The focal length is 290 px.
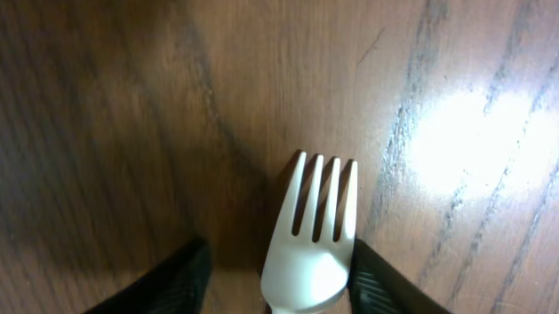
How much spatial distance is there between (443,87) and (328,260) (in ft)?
0.193

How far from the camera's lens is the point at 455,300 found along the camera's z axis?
0.102 metres

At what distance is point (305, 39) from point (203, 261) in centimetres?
7.6

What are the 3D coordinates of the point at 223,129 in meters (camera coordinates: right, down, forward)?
(-0.016, -0.008, 0.084)

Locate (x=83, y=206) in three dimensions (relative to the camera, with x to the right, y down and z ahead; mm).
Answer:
(-64, 16, 93)

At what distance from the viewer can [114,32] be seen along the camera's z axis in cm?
7.6

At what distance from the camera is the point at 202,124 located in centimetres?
8.4

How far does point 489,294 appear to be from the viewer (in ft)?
0.329

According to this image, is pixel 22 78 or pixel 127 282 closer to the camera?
pixel 22 78

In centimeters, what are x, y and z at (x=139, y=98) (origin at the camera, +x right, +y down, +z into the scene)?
(-4.0, -1.7, 8.2)

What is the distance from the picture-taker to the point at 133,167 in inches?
3.48

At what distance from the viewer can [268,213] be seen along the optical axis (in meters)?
0.092

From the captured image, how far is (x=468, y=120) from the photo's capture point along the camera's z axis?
0.080m

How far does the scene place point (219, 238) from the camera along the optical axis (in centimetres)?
9.6

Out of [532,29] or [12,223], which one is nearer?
[532,29]

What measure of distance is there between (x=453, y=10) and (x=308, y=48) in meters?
0.037

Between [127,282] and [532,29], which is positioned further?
[127,282]

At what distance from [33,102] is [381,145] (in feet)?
0.335

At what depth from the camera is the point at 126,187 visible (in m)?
0.091

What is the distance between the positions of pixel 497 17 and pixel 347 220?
6.6cm

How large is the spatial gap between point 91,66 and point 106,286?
7.7 centimetres
